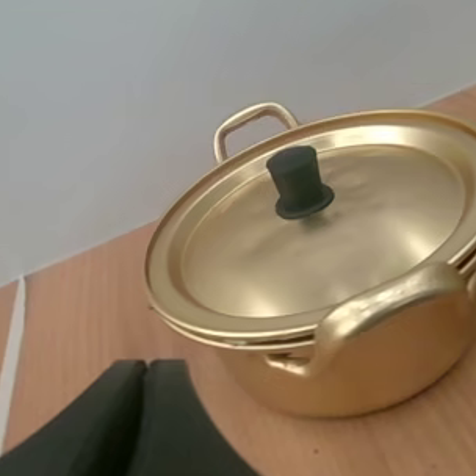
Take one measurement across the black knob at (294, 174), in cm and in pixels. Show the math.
Real size ≈ 3.2 cm
Edge pixels: (286, 149), (309, 217)
Apparent size = √((309 − 286)² + (217 − 149)²) = 72 px
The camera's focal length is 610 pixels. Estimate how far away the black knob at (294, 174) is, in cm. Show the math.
Depth = focal length × real size / apparent size = 610 × 3.2 / 72 = 27.1 cm
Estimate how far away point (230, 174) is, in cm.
34.5
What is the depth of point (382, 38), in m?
0.46
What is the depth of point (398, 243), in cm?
24.0
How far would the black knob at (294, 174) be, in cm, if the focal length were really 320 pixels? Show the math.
Depth = focal length × real size / apparent size = 320 × 3.2 / 72 = 14.2 cm
